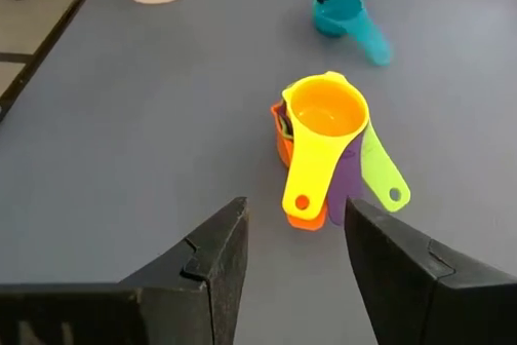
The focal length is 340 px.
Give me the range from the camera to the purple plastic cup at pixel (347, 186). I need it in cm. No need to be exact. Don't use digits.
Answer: Twenty-six centimetres.
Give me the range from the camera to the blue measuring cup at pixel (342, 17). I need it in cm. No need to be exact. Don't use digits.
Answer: Forty-four centimetres.
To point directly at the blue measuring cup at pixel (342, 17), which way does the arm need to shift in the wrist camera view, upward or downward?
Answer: Up.
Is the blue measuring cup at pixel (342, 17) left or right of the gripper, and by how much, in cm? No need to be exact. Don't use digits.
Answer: Right eight centimetres.
